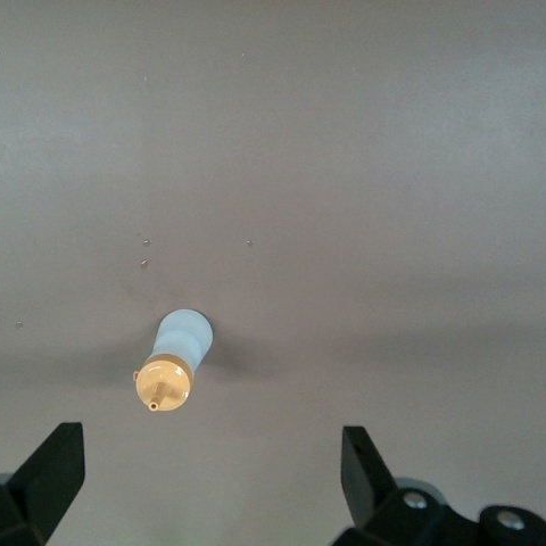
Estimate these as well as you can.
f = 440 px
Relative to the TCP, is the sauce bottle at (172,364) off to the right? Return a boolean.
False
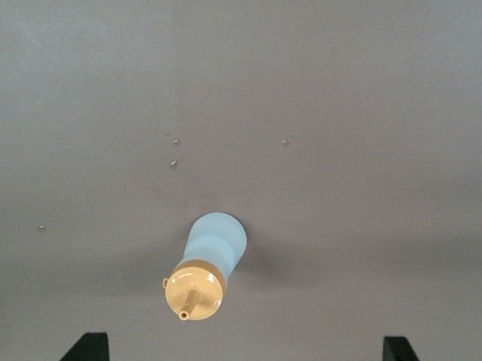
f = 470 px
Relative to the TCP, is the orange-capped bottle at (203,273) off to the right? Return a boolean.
False
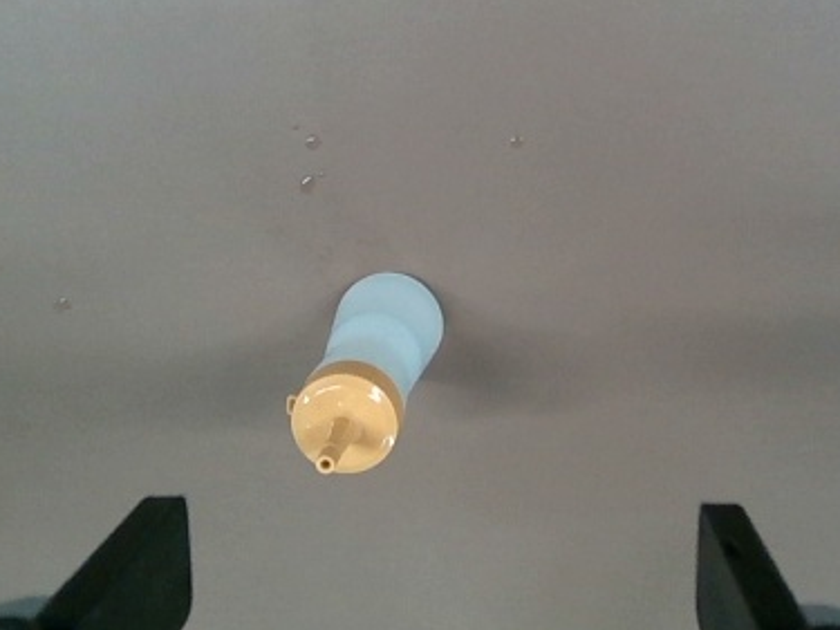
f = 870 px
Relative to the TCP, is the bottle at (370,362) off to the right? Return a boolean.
False
